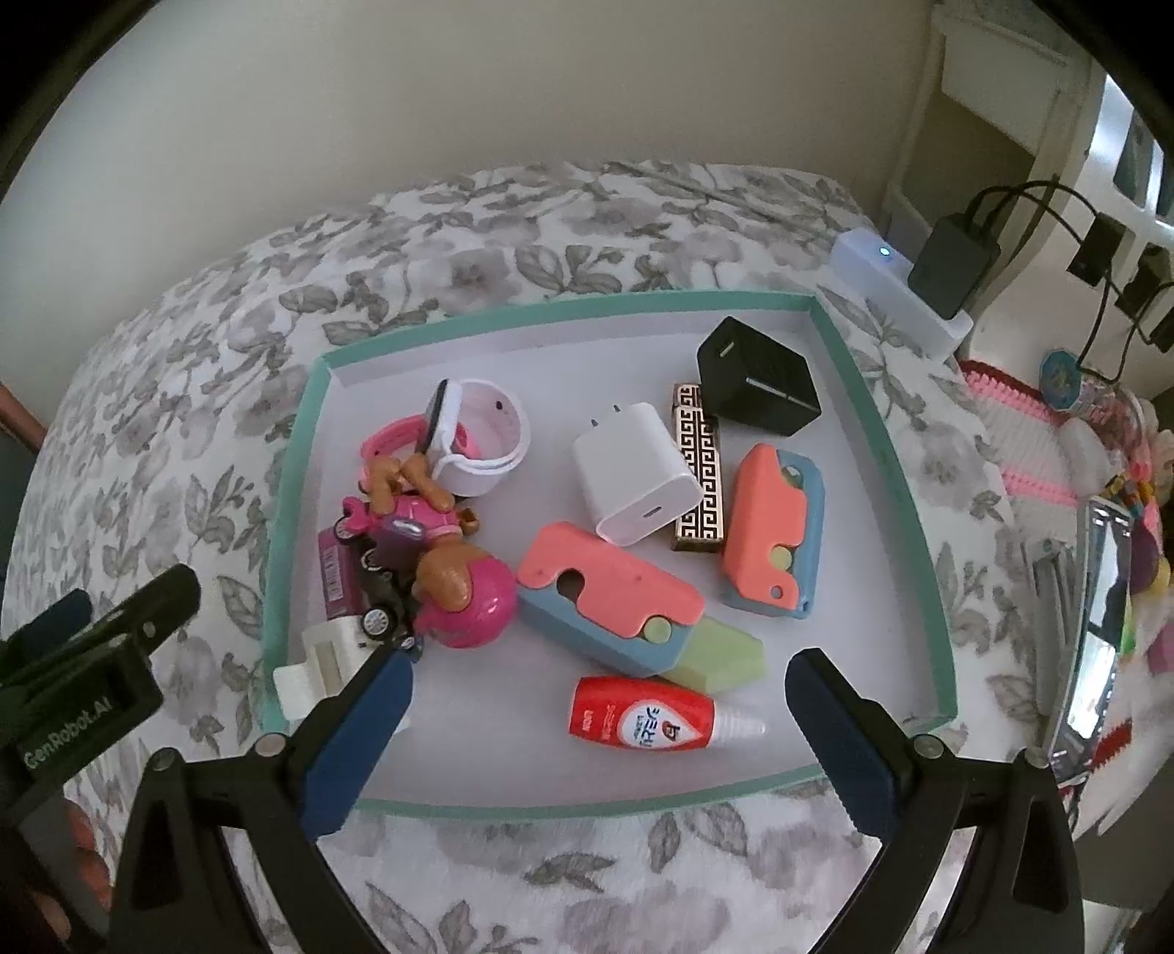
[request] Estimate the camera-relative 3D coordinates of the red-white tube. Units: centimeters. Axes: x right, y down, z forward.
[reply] (0.6, 6.8, 14.9)
